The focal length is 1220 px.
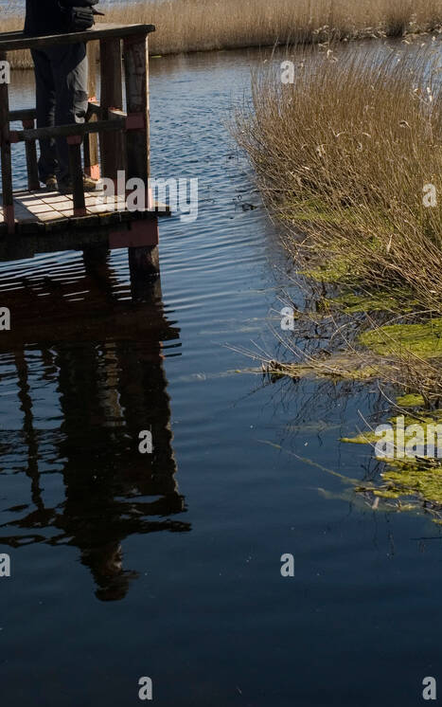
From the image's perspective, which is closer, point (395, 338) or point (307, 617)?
point (307, 617)

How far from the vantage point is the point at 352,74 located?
11713 mm

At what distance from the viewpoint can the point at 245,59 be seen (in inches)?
993

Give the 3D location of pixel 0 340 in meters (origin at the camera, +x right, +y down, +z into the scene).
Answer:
(-1.42, -0.08, 7.82)

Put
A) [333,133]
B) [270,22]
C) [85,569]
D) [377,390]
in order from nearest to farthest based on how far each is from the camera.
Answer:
[85,569] → [377,390] → [333,133] → [270,22]

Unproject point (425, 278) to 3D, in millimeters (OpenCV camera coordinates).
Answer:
(1252, -465, 7540)

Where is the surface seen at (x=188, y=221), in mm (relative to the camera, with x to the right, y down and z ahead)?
(-294, -1214, 11149)

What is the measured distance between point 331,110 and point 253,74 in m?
2.04

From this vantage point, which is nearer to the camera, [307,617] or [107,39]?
[307,617]

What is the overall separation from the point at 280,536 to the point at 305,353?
2.20 metres

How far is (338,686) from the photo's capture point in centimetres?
398

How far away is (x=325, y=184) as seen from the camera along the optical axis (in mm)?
10555

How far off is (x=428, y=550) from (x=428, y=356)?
2022mm

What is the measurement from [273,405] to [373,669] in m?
2.42

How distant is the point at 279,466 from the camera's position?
5601 millimetres

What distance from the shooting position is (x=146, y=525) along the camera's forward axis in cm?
514

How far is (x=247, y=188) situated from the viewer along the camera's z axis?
12.5 metres

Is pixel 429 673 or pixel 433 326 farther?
pixel 433 326

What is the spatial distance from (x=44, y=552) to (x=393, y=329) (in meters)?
3.03

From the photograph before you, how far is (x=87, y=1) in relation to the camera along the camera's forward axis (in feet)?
26.5

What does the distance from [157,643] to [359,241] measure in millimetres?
5068

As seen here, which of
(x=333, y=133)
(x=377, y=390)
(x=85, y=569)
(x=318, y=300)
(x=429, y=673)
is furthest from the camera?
(x=333, y=133)

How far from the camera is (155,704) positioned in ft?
12.9
